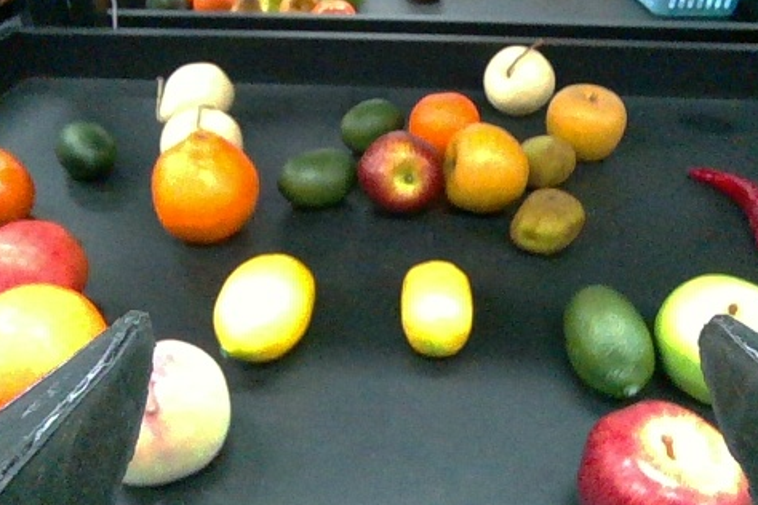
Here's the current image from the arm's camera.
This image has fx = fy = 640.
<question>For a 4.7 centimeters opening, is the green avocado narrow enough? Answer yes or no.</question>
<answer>No</answer>
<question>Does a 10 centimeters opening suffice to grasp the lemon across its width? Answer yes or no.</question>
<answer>Yes</answer>
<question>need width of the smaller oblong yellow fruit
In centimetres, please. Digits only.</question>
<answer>5.7</answer>
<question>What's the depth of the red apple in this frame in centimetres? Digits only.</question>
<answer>31.2</answer>
